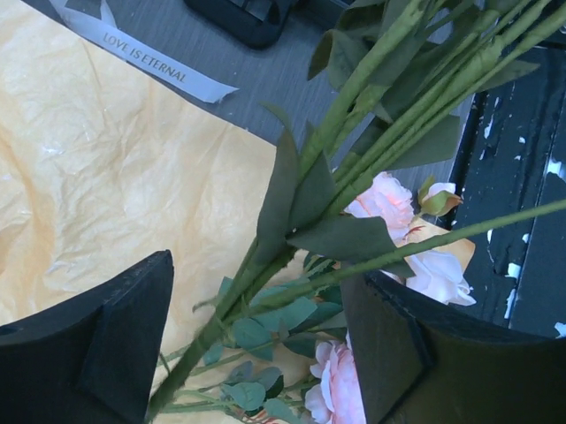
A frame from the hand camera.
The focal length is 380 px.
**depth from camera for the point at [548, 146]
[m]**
~0.338 metres.

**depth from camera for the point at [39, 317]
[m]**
~0.080 metres.

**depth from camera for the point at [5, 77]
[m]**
~0.327 metres.

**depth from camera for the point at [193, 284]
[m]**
~0.346 metres.

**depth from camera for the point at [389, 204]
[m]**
~0.295 metres.

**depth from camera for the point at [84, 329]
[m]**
~0.073 metres.

